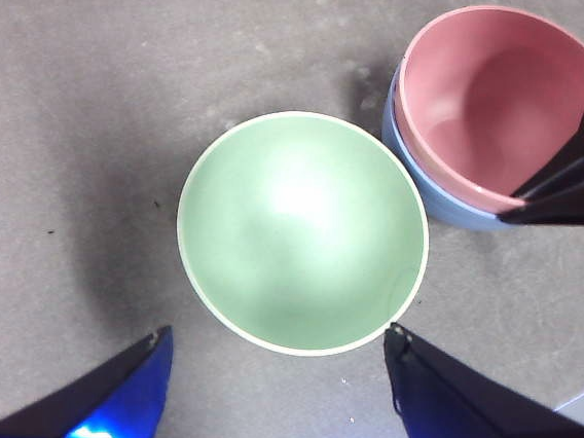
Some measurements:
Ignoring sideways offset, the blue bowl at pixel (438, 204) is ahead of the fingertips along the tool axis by 18.8 cm.
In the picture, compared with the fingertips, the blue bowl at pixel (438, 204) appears higher.
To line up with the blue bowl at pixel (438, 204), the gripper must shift right.
